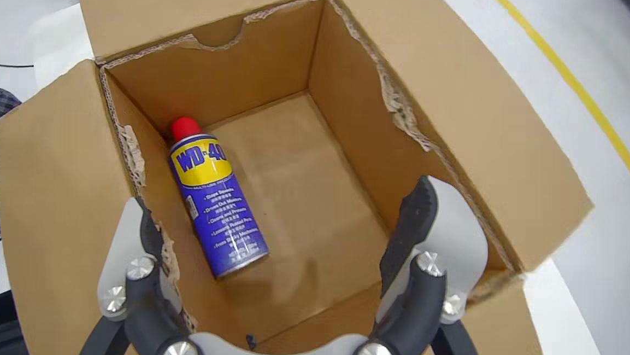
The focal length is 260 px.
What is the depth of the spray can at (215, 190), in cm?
27.9
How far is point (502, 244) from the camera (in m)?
0.189
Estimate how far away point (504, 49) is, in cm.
126.6
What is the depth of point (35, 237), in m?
0.185
